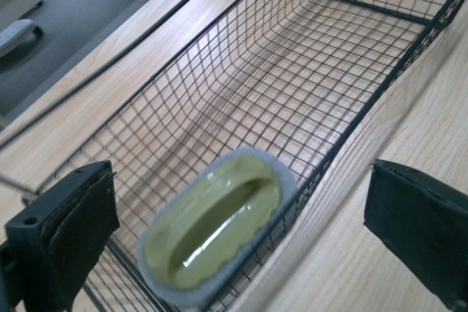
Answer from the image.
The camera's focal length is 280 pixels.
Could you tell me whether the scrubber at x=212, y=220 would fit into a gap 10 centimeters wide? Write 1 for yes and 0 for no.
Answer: 1
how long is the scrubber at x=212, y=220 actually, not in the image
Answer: around 13.3 centimeters
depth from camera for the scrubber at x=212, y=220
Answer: around 19.6 centimeters
